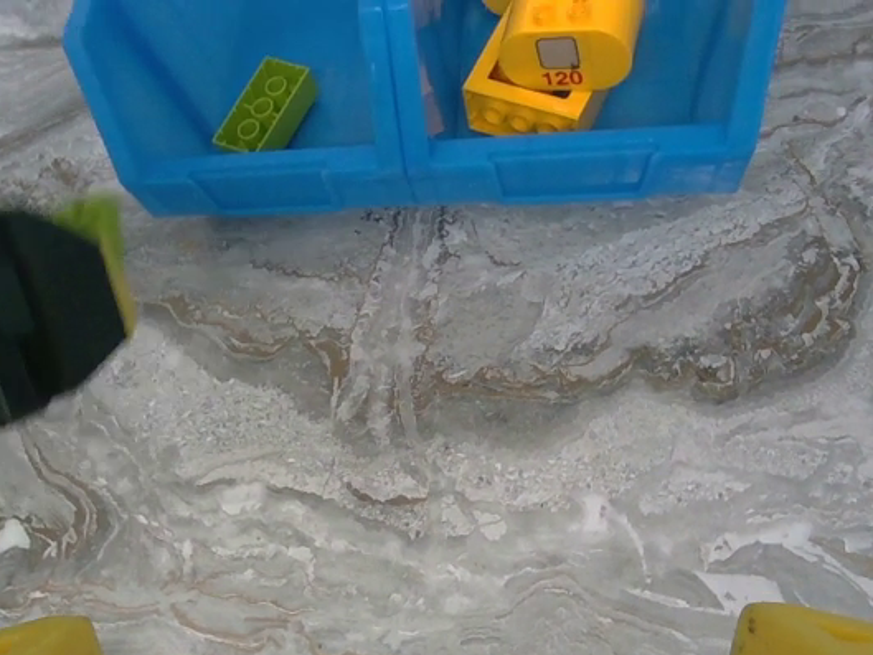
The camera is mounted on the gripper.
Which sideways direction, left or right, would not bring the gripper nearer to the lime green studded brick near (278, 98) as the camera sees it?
Right
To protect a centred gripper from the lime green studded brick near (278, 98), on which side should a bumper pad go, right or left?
Left
